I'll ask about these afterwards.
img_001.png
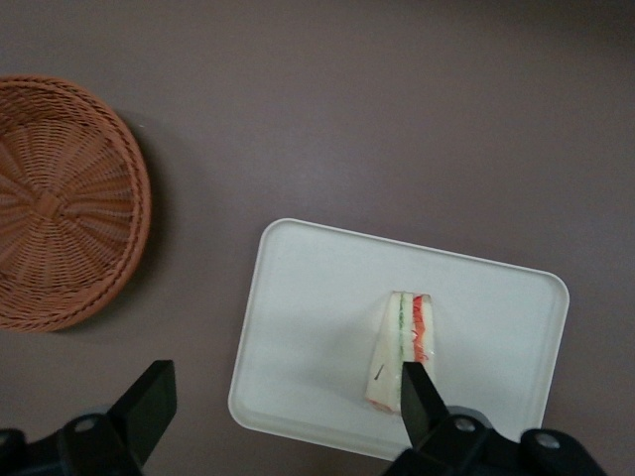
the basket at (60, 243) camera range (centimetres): 47.7
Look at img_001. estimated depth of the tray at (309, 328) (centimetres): 47.9
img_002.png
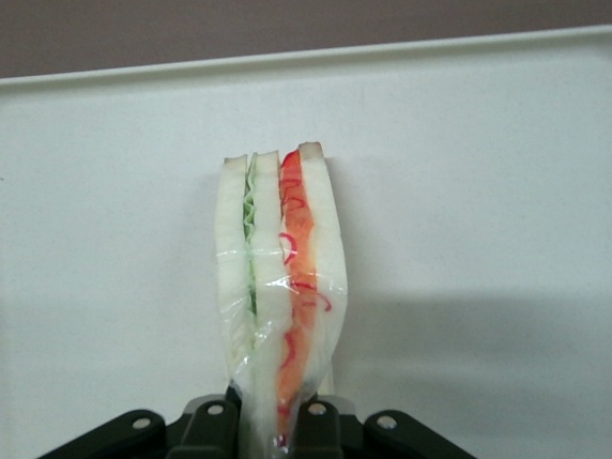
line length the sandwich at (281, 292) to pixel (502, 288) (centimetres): 13.1
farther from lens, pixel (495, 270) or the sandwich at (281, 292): pixel (495, 270)
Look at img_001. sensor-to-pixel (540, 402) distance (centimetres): 46.8
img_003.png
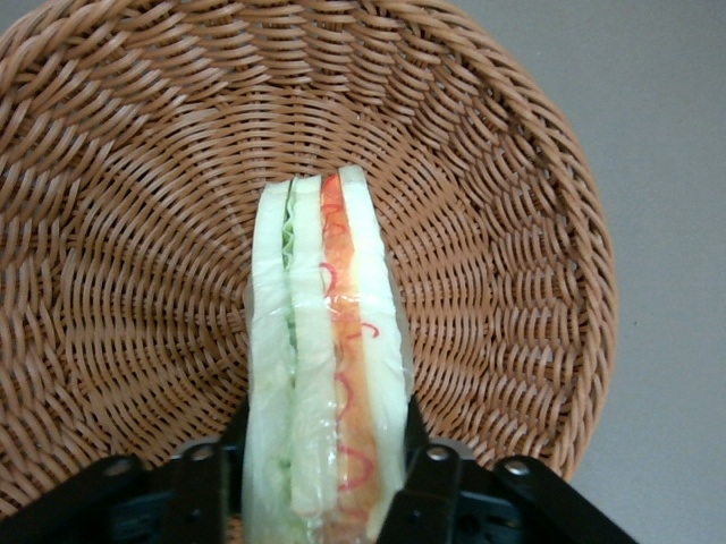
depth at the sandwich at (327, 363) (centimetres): 13.4
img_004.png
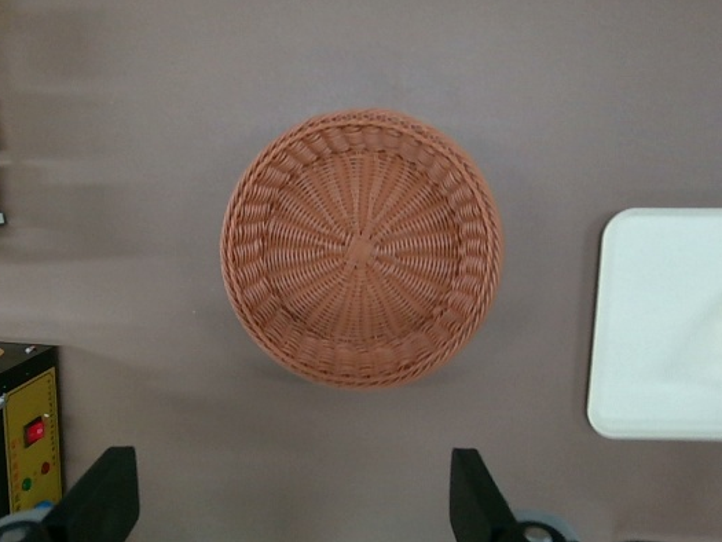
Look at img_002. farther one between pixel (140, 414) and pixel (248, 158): pixel (248, 158)
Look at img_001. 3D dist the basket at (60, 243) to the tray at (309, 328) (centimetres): 32.8
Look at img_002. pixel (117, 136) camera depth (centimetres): 23.3
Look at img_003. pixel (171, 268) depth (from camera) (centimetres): 21.1
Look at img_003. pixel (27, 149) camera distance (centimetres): 17.9
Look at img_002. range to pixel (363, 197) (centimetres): 21.9
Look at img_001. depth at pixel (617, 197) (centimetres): 46.9
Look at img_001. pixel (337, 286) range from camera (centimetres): 47.8
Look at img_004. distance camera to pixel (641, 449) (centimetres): 63.9
